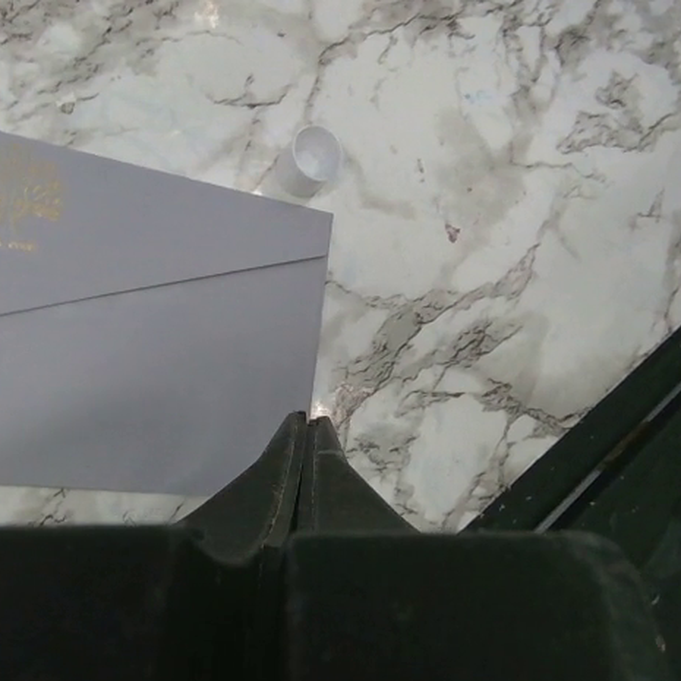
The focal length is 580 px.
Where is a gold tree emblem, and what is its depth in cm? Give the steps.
Pixel: (5, 182)
Edge pixels: (0, 150), (14, 233)
Apparent span = √((14 − 0)² + (233 − 150)²) = 84 px
Actual span ≈ 2.7 cm
Depth = focal length × actual span / apparent span = 580 × 2.7 / 84 = 18.6 cm
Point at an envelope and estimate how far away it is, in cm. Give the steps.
Pixel: (84, 321)
Edge pixels: (78, 487), (96, 157)
Apparent span = √((96 − 78)² + (487 − 157)²) = 330 px
Actual span ≈ 11.0 cm
Depth = focal length × actual span / apparent span = 580 × 11.0 / 330 = 19.3 cm
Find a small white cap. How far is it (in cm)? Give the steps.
Pixel: (311, 161)
Edge pixels: (288, 146), (332, 179)
Apparent span = √((332 − 288)² + (179 − 146)²) = 55 px
Actual span ≈ 2.1 cm
Depth = focal length × actual span / apparent span = 580 × 2.1 / 55 = 22.1 cm
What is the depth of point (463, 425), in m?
0.246
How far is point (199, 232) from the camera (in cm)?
20.6
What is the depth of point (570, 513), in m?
0.272
